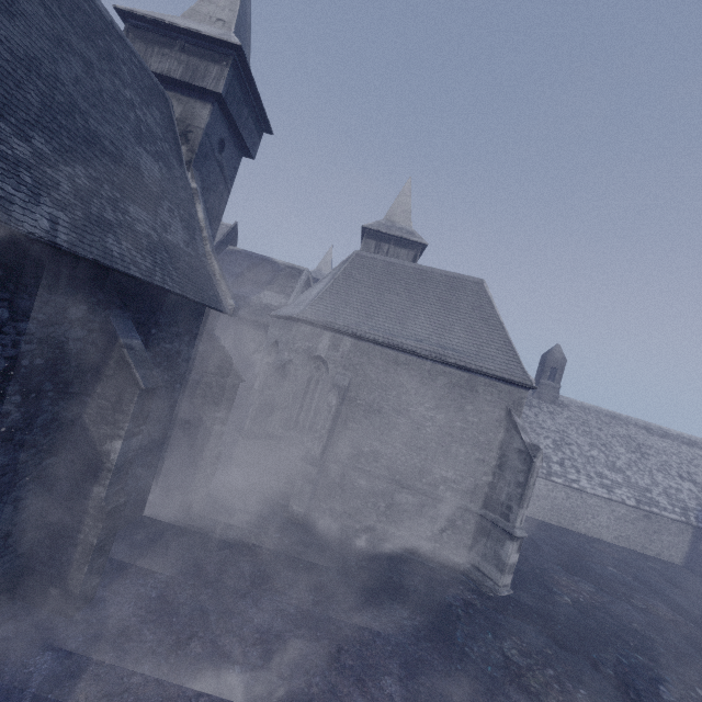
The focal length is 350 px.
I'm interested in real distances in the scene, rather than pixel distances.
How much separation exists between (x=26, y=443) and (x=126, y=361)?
2073 millimetres

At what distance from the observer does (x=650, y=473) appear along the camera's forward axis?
2603 centimetres

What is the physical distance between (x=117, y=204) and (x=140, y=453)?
655cm

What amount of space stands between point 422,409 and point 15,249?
497 inches

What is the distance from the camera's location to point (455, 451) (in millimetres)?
13852

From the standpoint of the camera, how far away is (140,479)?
33.8 ft

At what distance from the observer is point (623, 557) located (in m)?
21.4

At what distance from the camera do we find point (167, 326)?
931 centimetres

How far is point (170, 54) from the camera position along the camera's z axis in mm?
11711

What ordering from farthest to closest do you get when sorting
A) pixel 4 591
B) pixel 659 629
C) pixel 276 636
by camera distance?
pixel 659 629, pixel 276 636, pixel 4 591

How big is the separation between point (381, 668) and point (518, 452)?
26.6 ft

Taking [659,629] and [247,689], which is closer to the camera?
[247,689]

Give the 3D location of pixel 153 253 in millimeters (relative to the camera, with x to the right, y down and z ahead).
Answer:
(-4521, -2217, 8016)

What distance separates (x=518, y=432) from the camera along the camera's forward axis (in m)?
13.1

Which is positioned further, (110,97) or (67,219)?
(110,97)

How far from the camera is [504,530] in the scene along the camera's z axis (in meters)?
12.5

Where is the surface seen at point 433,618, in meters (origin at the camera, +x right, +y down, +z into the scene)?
(2.45, 7.91, 10.39)

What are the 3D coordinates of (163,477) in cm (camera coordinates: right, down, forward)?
(-612, 415, 1148)

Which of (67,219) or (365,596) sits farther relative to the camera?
(365,596)

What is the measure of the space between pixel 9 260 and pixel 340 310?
38.8 ft

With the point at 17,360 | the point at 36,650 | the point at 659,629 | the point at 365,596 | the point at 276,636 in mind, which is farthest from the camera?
the point at 659,629

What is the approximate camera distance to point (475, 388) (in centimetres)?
1392

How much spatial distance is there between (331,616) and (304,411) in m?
7.82
